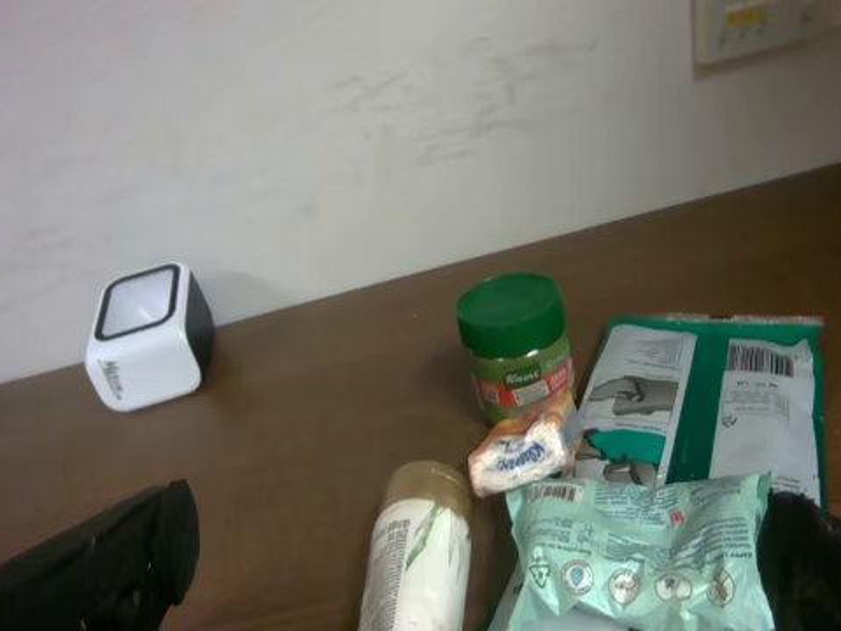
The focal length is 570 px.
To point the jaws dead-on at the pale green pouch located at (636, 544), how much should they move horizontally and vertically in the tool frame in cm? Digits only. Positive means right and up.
(7.2, -11.7)
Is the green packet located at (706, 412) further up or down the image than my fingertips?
up
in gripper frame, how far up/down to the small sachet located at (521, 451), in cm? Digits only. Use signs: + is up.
-10.4
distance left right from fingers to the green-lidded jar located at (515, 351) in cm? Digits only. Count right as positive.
2.9
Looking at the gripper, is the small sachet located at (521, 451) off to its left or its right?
right
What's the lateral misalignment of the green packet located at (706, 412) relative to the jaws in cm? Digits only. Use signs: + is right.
13.9
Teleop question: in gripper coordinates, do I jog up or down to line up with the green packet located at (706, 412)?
down
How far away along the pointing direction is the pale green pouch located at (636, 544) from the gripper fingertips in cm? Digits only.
10.6
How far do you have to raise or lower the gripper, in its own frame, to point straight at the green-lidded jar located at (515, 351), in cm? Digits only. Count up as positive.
-8.8
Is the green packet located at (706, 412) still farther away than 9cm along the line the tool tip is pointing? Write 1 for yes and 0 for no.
1
